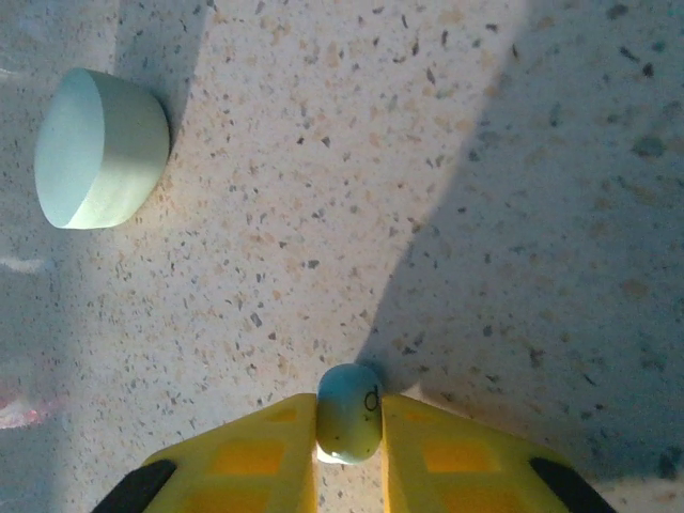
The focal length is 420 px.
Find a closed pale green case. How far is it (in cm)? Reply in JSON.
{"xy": [102, 148], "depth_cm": 12.3}
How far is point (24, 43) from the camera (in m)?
0.211
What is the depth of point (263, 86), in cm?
11.5
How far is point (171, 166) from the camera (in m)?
0.144
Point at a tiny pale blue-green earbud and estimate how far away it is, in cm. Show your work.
Position in the image: (350, 412)
Edges: (349, 363), (349, 464)
Span in pixels = 464 - 363 = 101 px
Real span ≈ 2.1 cm
Distance = focal length × real span / span in pixels = 420 × 2.1 / 101 = 8.7 cm
